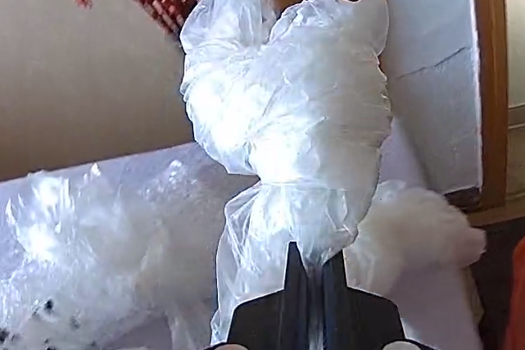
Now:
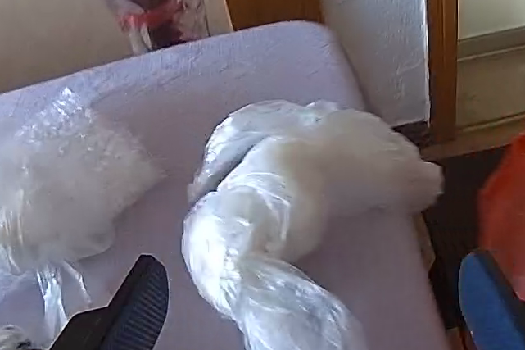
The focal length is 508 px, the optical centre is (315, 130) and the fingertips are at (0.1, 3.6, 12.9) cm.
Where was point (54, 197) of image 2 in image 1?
[183, 251]
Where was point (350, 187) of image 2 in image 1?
[416, 247]
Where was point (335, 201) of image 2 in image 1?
[405, 258]
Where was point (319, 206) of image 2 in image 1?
[394, 261]
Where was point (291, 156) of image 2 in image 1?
[375, 224]
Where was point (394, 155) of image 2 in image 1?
[449, 223]
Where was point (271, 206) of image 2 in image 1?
[361, 260]
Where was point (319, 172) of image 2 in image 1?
[394, 236]
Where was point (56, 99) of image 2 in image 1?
[166, 169]
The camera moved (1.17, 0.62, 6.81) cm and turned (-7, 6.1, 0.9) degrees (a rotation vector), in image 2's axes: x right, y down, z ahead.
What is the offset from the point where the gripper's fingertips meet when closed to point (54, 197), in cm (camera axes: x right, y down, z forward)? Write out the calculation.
In image 1: (183, 251)
Lens distortion: too large to triangulate
Depth ~ 19.3 cm
Right of the camera ~ -11.0 cm
Down from the camera ~ 2.8 cm
Offset = (right, down, depth) - fingertips = (-11.0, 2.8, 19.3) - (0.1, 3.6, 12.9) = (-11.1, -0.8, 6.4) cm
Would closing now pinch that exact spot? no
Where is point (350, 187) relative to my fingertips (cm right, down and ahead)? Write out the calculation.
In image 1: (416, 247)
Lens distortion: too large to triangulate
Depth ~ 19.1 cm
Right of the camera = (x - centre x) * depth / focal length = (350 - 315) * 19.1 / 508 = 1.3 cm
Down from the camera = (y - centre y) * depth / focal length = (187 - 130) * 19.1 / 508 = 2.1 cm
Offset = (right, down, depth) - fingertips = (1.3, 2.1, 19.1) - (0.1, 3.6, 12.9) = (1.2, -1.5, 6.2) cm
Would closing now pinch that exact spot? no
